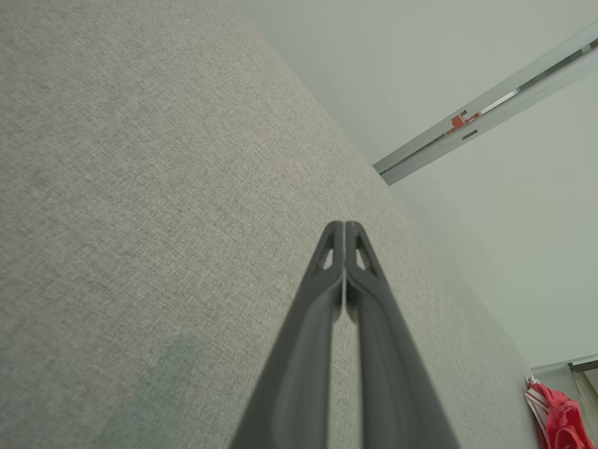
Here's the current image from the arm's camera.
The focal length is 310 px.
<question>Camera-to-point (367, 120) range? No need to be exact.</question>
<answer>approximately 69 cm</answer>
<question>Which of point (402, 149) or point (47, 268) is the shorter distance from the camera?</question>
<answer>point (47, 268)</answer>
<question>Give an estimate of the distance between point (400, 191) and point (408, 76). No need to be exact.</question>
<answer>approximately 29 cm</answer>
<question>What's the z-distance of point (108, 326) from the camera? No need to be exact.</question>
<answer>approximately 14 cm</answer>
